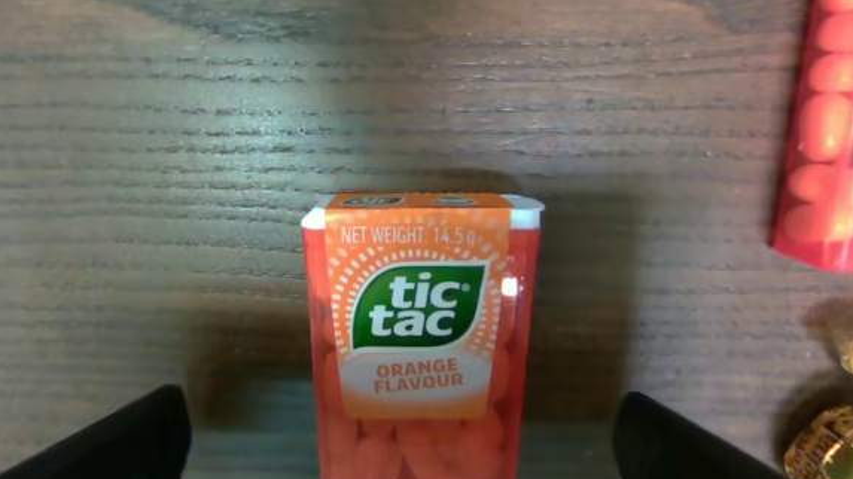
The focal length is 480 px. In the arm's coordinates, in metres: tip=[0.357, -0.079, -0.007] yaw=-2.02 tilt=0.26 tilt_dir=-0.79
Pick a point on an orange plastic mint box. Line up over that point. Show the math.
Orange plastic mint box: pixel (417, 375)
Where the gripper would land: (392, 420)
Gap right in the picture ≈ 0.004 m
Gap up in the picture ≈ 0.017 m
Picture right, in the arm's axes = (cos(yaw), sin(yaw)) = (cos(-2.02), sin(-2.02)) = (-0.434, -0.901)
Picture up, in the arm's axes = (-sin(yaw), cos(yaw)) = (0.901, -0.434)
Move = gap right * picture right + gap up * picture up = 0.004 * (-0.434, -0.901) + 0.017 * (0.901, -0.434) = (0.014, -0.011) m
Goal = tip + move = (0.357, -0.079) + (0.014, -0.011) = (0.371, -0.090) m
Length of the move = sqrt(0.014^2 + (-0.011)^2) = 0.018 m
Already lined up (within 0.02 m)? 0.018 < 0.02, so yes
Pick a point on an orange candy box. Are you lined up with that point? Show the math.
Orange candy box: pixel (417, 330)
Where the gripper would land: (392, 420)
Gap right in the picture ≈ 0.003 m
Gap up in the picture ≈ 0.025 m
Picture right, in the arm's axes = (cos(yaw), sin(yaw)) = (cos(-2.02), sin(-2.02)) = (-0.434, -0.901)
Picture up, in the arm's axes = (-sin(yaw), cos(yaw)) = (0.901, -0.434)
Move = gap right * picture right + gap up * picture up = 0.003 * (-0.434, -0.901) + 0.025 * (0.901, -0.434) = (0.021, -0.014) m
Goal = tip + move = (0.357, -0.079) + (0.021, -0.014) = (0.378, -0.093) m
Length of the move = sqrt(0.021^2 + (-0.014)^2) = 0.025 m
Lined up (within 0.02 m)? 0.025 >= 0.02, so no
